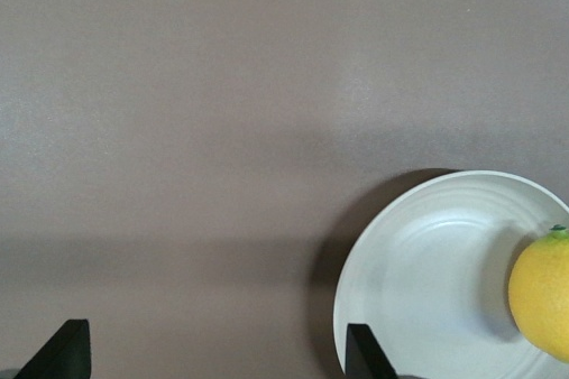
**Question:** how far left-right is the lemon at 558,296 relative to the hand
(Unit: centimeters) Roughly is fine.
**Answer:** 21 centimeters to the right, roughly.

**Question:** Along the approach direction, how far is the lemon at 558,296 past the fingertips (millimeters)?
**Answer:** 109 millimeters along the approach axis.

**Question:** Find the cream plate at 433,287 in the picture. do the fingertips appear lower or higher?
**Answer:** The fingertips are lower in the picture.

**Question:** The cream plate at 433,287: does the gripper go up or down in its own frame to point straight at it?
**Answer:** In gripper coordinates, the vertical direction toward the cream plate at 433,287 is down.

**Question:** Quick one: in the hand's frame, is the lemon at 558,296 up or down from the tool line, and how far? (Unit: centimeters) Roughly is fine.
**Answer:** The up/down move of the end effector in its own frame that lines it up with the lemon at 558,296 is 2 centimeters down.

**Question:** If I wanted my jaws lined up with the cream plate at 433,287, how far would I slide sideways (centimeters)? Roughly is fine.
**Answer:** For the cream plate at 433,287: 15 centimeters to the right.

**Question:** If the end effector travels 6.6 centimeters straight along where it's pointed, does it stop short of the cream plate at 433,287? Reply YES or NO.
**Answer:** YES

